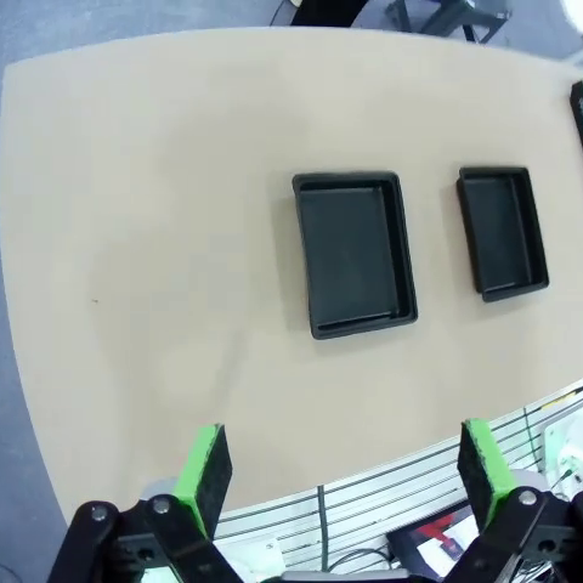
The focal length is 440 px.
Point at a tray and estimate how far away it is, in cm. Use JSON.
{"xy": [350, 213], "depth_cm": 54.1}
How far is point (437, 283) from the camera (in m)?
0.587
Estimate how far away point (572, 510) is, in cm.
8.9
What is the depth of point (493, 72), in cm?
63.9
